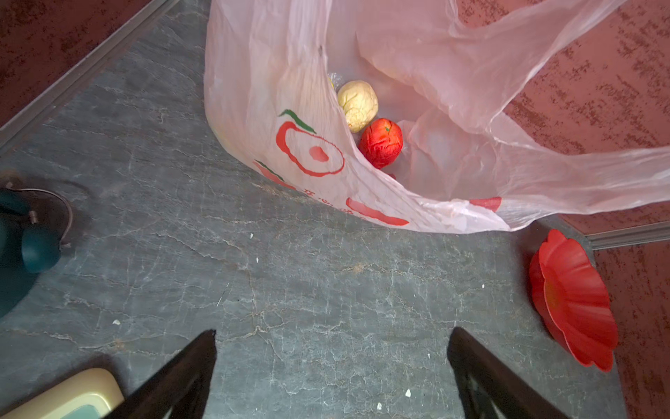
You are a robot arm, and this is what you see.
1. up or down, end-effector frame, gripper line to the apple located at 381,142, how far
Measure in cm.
up 0.9 centimetres
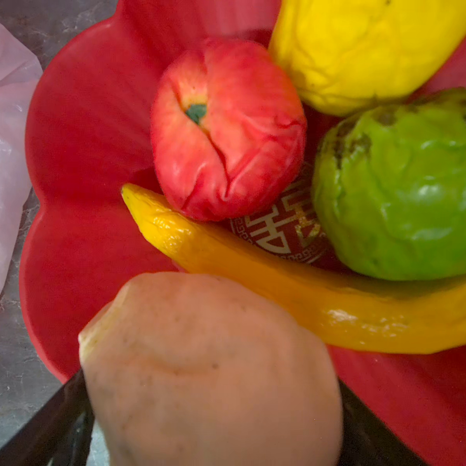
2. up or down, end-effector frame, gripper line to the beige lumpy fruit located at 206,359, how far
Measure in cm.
up 2.8 centimetres
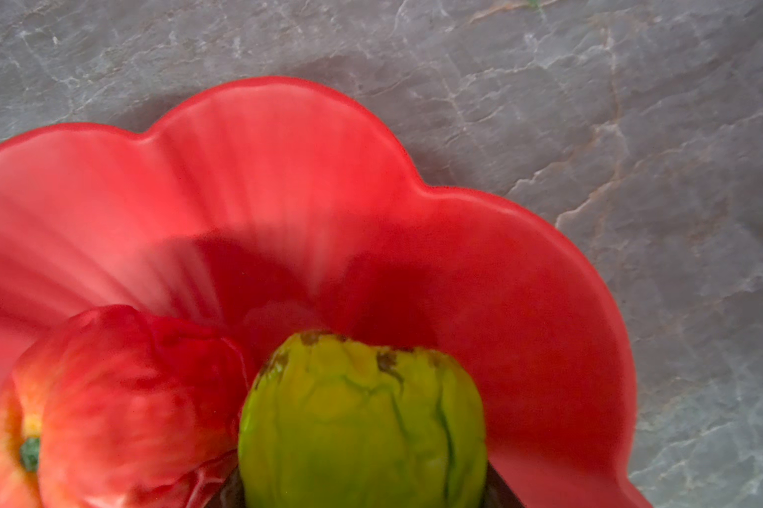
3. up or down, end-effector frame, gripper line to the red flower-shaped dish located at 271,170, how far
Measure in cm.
up 7.0 centimetres
